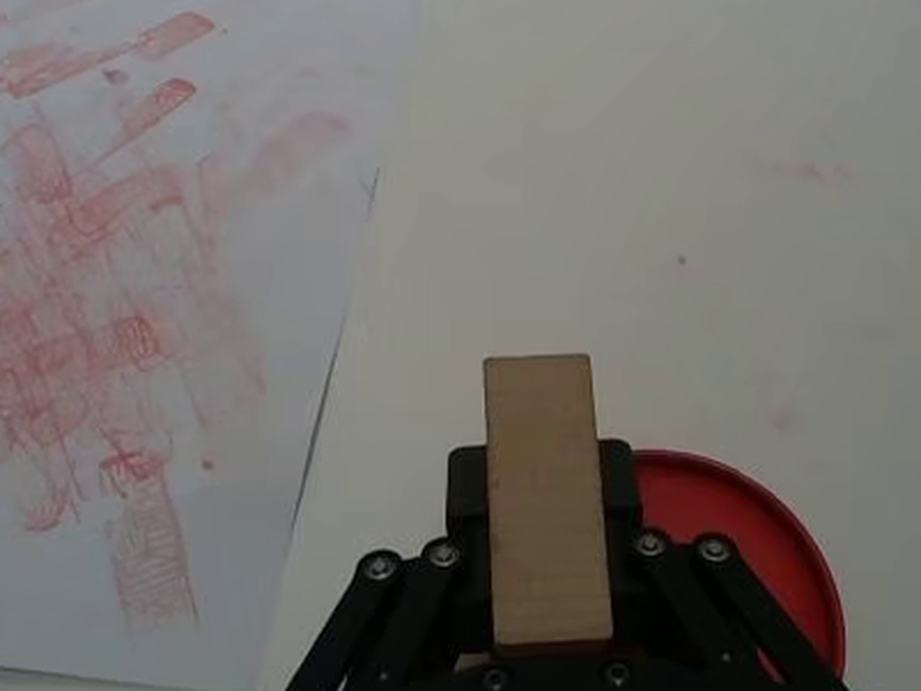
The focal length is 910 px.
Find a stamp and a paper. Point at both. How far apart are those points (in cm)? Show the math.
Stamp: at (543, 494), depth: about 14.2 cm
Paper: at (40, 198), depth: about 21.5 cm
Gap in the image plane: about 12.9 cm
Depth gap = 21.5 - 14.2 = 7.3 cm
Straight-line distance = sqrt(gap in the image plane^2 + depth gap^2) = sqrt(12.9^2 + 7.3^2) = 14.8 cm
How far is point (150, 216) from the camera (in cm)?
21.5
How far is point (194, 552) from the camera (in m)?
0.173
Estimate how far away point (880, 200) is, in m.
0.239
